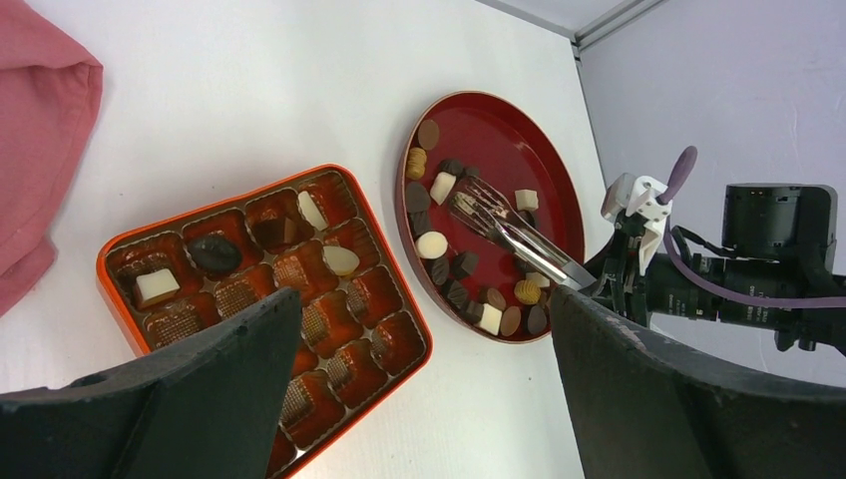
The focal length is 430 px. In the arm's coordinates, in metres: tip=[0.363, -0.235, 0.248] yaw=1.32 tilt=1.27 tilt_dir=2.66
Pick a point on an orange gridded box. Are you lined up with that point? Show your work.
Orange gridded box: at (365, 344)
Going straight down, the gripper lands at: (243, 340)
Offset right in the image ≈ 0.084 m
Offset up in the image ≈ -0.001 m
Image right, in the arm's axes = (cos(yaw), sin(yaw)) = (cos(1.32), sin(1.32)) = (0.248, 0.969)
Image up, in the arm's axes = (-sin(yaw), cos(yaw)) = (-0.969, 0.248)
Move = offset right × image right + offset up × image up = 0.084 × (0.248, 0.969) + (-0.001) × (-0.969, 0.248) = (0.022, 0.081) m
Goal = tip + move = (0.363, -0.235) + (0.022, 0.081) = (0.385, -0.154) m
Distance to move = √(0.022² + 0.081²) = 0.084 m
Lined up (within 0.02 m)? 0.084 ≥ 0.02, so no
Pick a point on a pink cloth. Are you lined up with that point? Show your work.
Pink cloth: at (51, 72)
Going straight down, the gripper lands at: (243, 340)
Offset right in the image ≈ -0.143 m
Offset up in the image ≈ 0.153 m
Image right, in the arm's axes = (cos(yaw), sin(yaw)) = (cos(1.32), sin(1.32)) = (0.248, 0.969)
Image up, in the arm's axes = (-sin(yaw), cos(yaw)) = (-0.969, 0.248)
Move = offset right × image right + offset up × image up = -0.143 × (0.248, 0.969) + 0.153 × (-0.969, 0.248) = (-0.184, -0.101) m
Goal = tip + move = (0.363, -0.235) + (-0.184, -0.101) = (0.179, -0.336) m
Distance to move = √((-0.184)² + (-0.101)²) = 0.210 m
Lined up (within 0.02 m)? 0.210 ≥ 0.02, so no
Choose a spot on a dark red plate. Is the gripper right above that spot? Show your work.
Dark red plate: at (492, 137)
Going straight down, the gripper lands at: (243, 340)
Offset right in the image ≈ 0.271 m
Offset up in the image ≈ 0.269 m
Image right, in the arm's axes = (cos(yaw), sin(yaw)) = (cos(1.32), sin(1.32)) = (0.248, 0.969)
Image up, in the arm's axes = (-sin(yaw), cos(yaw)) = (-0.969, 0.248)
Move = offset right × image right + offset up × image up = 0.271 × (0.248, 0.969) + 0.269 × (-0.969, 0.248) = (-0.193, 0.329) m
Goal = tip + move = (0.363, -0.235) + (-0.193, 0.329) = (0.170, 0.094) m
Distance to move = √((-0.193)² + 0.329²) = 0.381 m
Lined up (within 0.02 m)? 0.381 ≥ 0.02, so no
